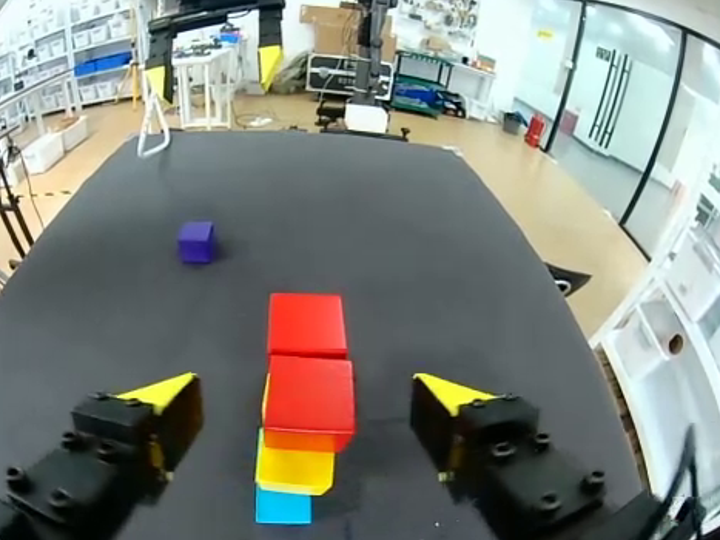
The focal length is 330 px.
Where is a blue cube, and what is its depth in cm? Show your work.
Location: (196, 236)
Edge pixels: (196, 222), (196, 263)
Apparent size = 263 − 222 = 41 px
Physical size ≈ 4.0 cm
Depth = focal length × physical size / apparent size = 330 × 4.0 / 41 = 32.2 cm
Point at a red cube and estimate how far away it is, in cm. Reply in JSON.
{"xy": [310, 409], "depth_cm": 10.3}
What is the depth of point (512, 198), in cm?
224.1
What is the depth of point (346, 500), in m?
0.167
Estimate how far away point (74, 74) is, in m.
2.914
